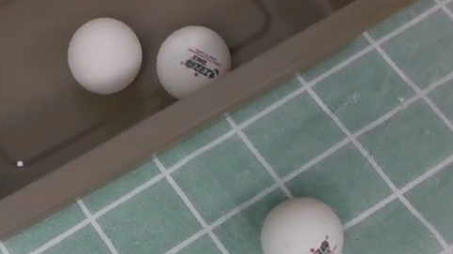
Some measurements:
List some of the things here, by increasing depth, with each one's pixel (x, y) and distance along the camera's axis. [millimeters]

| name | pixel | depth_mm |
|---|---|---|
| white ping pong ball | [190, 58] | 442 |
| white ping pong ball | [104, 55] | 451 |

